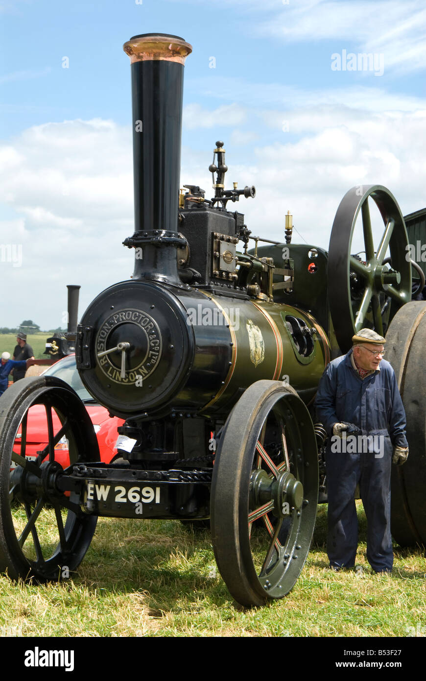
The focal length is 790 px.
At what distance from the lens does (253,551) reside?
17.4 feet

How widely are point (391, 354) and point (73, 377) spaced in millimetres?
3570

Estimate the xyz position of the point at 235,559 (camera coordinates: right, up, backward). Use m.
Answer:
(0.10, -1.01, -3.63)

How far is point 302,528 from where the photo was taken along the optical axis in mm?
4570

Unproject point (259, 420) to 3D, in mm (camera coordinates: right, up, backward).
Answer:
(228, -395, -3881)

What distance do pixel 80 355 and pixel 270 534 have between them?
56.9 inches

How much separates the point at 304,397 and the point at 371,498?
108 centimetres

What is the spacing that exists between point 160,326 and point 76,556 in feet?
5.17

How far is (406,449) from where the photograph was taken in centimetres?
483

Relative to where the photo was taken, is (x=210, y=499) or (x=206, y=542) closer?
(x=210, y=499)

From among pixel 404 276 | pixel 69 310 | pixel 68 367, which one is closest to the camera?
pixel 404 276

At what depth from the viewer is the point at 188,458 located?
4410mm

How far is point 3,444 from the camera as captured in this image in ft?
13.3

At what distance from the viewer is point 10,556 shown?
406 centimetres

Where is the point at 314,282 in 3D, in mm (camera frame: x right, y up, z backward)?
(786, 451, -6109)

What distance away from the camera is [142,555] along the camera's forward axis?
5.09 metres

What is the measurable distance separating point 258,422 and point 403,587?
1.37 meters

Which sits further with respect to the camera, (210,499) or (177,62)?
(177,62)

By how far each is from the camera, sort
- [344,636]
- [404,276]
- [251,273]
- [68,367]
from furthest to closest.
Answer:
[68,367], [404,276], [251,273], [344,636]

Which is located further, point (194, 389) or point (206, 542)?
point (206, 542)

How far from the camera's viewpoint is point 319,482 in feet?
15.2

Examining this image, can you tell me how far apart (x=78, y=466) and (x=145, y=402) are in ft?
1.62

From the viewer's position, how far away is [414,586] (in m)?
4.41
